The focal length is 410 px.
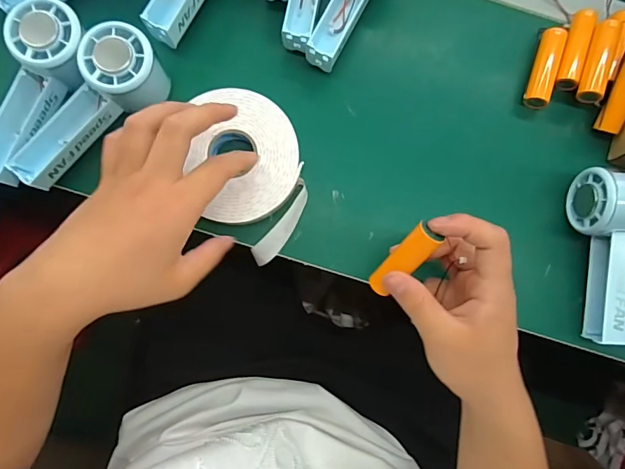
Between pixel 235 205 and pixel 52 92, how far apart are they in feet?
0.582

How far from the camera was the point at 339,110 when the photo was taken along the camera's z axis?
39.0 centimetres

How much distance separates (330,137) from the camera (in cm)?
38.9

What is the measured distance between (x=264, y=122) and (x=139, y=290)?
0.585 feet

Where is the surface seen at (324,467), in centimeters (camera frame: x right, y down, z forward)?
(1.2, 22.8, 40.2)

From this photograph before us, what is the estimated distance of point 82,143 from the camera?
35.8cm

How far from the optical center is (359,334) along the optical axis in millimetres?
668

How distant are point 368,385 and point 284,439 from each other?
0.293m

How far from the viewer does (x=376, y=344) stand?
2.154 feet

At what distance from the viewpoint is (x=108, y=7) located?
1.332ft

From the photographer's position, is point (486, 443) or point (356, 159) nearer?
point (486, 443)

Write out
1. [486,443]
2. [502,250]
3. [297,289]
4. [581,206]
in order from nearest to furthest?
[502,250], [486,443], [581,206], [297,289]

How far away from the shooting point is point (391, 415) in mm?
628

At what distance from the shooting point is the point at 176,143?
0.285m

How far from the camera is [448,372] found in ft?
1.014

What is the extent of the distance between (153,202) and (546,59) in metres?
0.368

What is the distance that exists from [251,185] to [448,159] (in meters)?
0.188

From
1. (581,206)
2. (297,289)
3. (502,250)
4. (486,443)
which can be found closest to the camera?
(502,250)

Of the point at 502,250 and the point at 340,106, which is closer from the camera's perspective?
the point at 502,250

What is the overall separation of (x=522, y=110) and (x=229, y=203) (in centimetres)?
28.9

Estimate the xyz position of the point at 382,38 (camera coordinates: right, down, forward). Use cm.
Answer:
(6.7, -18.7, 39.6)

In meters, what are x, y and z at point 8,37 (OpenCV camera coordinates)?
(-0.236, -0.153, 0.332)

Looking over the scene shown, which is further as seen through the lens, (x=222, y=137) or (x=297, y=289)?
(x=297, y=289)
